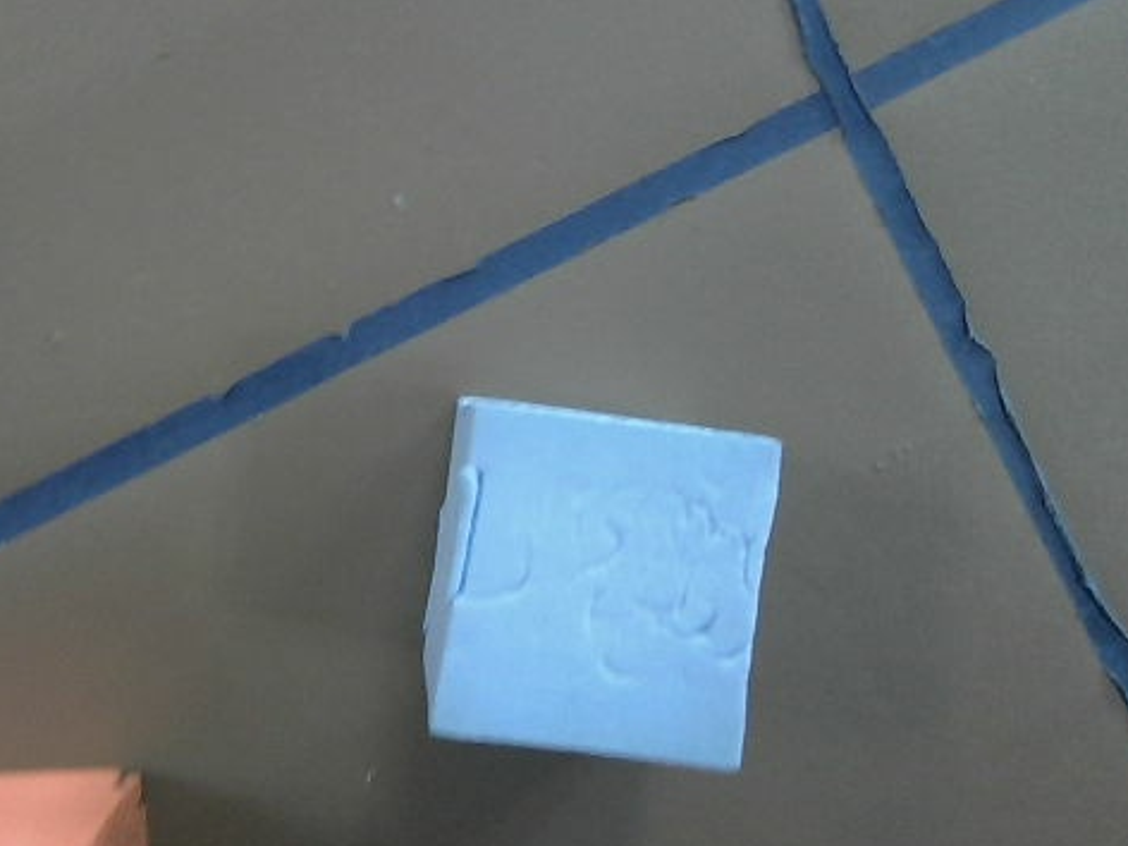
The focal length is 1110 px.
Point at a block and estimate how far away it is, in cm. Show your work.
Position in the image: (598, 538)
Edges: (575, 748), (620, 419)
Span in the image = √((620 - 575)² + (748 - 419)²) = 332 px
Physical span ≈ 6.1 cm
Distance from the camera = focal length × physical span / span in the image = 1110 × 6.1 / 332 = 20.4 cm
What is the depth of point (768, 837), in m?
0.265
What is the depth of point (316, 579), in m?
0.263
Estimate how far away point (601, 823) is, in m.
0.264
